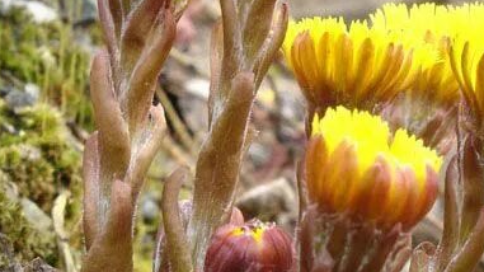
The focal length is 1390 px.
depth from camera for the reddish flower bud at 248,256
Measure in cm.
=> 18.0 centimetres
